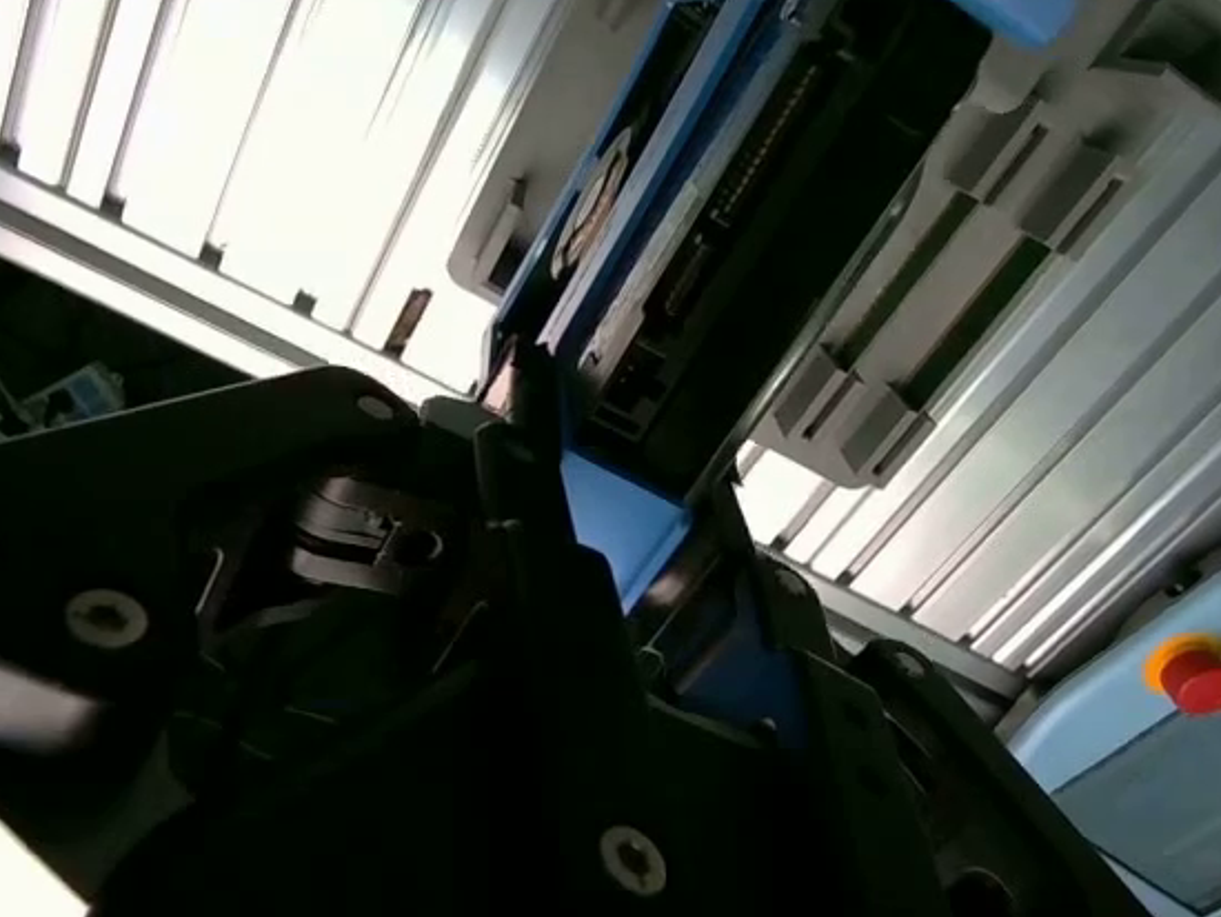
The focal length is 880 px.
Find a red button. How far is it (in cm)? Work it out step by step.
Position in the image: (1204, 682)
Opposite edges: (1202, 651), (1202, 713)
Size in pixels = 713 - 651 = 62 px
Physical size ~ 2.8 cm
Depth = focal length * physical size / size in pixels = 880 * 2.8 / 62 = 39.7 cm
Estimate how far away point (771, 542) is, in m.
0.418
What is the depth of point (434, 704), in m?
0.079
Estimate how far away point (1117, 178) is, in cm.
30.5
